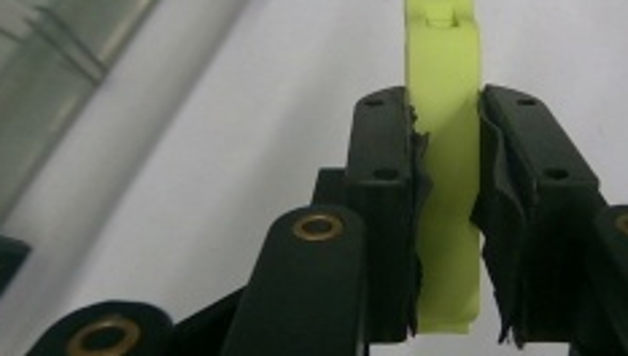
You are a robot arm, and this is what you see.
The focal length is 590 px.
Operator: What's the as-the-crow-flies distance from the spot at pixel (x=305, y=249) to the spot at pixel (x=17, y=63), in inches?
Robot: 3.4in
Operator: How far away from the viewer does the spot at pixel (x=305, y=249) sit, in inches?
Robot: 2.9in
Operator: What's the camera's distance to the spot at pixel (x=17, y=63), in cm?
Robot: 12.8cm
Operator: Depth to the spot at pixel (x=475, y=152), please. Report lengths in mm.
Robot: 90mm
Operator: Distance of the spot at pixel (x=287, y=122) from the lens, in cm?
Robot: 16.8cm
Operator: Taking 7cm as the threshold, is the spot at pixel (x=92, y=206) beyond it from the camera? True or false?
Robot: true
